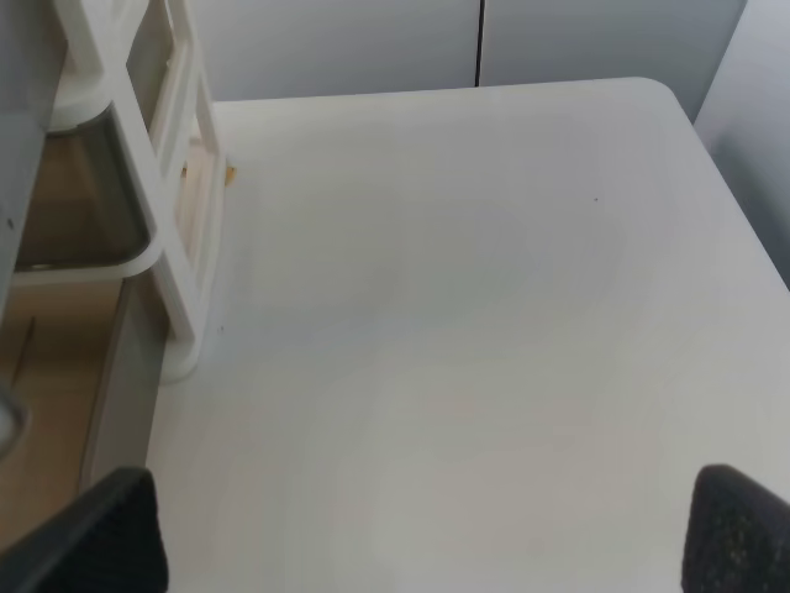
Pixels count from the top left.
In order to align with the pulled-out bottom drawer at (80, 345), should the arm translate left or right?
Left.
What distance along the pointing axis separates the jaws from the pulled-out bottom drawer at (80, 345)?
Around 31.4 cm.
